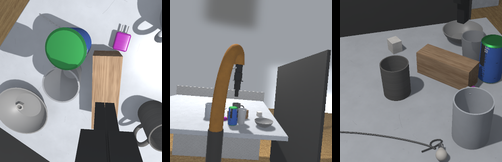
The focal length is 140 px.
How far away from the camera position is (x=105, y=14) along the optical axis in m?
0.30

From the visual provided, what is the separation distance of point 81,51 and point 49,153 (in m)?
0.39

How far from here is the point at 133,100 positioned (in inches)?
14.37

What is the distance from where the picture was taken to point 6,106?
401 mm

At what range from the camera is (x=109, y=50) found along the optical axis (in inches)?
12.99

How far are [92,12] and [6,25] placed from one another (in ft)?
3.96

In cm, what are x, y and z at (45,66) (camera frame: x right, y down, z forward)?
(-8.9, -3.5, 36.6)

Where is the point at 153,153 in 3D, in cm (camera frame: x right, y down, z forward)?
(21.9, 21.7, 41.5)

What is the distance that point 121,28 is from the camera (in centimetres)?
30.2

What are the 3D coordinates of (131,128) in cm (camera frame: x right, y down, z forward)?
(14.3, 13.5, 39.6)

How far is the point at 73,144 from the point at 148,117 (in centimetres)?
24.8

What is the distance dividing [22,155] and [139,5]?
699 millimetres

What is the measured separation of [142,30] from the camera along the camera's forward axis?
305 millimetres

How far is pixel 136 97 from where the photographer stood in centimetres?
36.1

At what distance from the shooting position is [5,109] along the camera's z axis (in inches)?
15.77

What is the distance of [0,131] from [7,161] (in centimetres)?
13.4

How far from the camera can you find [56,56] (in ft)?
0.74
